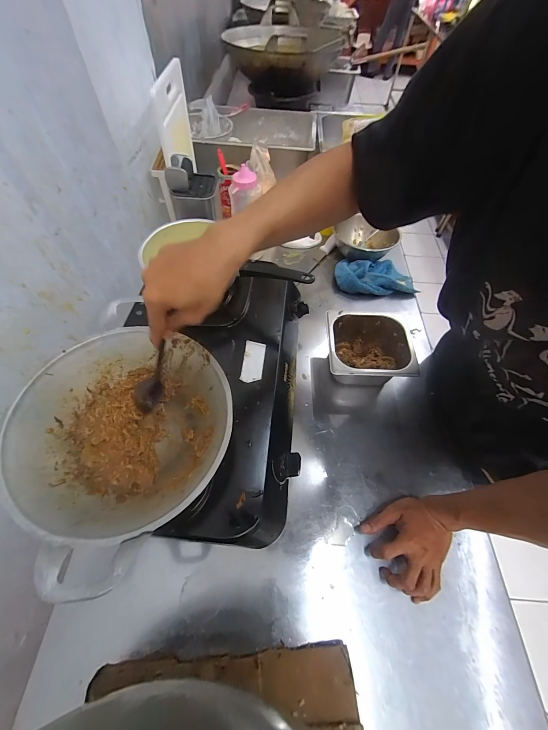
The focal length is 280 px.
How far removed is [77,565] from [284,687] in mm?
337

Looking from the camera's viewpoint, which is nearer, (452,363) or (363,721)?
(363,721)

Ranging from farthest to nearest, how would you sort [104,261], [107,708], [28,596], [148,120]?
[104,261]
[148,120]
[28,596]
[107,708]

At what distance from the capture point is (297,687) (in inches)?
15.15

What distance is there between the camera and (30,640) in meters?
0.650

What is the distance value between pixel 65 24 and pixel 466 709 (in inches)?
49.32

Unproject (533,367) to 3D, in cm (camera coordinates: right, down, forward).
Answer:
(28.9, 0.3, 31.4)

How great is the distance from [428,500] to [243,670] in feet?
1.209

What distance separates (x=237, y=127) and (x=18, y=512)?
1.362 m

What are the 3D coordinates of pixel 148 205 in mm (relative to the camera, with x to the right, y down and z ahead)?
(-332, -421, 741)

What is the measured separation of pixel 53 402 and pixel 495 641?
0.733 meters

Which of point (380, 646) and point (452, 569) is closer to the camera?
point (380, 646)

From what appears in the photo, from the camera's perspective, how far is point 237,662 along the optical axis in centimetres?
39.6

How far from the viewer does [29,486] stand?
333 mm

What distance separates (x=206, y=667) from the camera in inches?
15.32

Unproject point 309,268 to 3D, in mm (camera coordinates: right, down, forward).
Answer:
(104, -288, 837)

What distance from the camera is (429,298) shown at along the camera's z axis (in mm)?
770

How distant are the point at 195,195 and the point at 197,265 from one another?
437mm

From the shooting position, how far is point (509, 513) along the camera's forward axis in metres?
0.344

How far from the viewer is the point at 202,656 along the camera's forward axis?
408 mm

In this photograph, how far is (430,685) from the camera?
1.318 feet

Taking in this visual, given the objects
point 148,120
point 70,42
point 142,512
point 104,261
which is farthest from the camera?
point 104,261
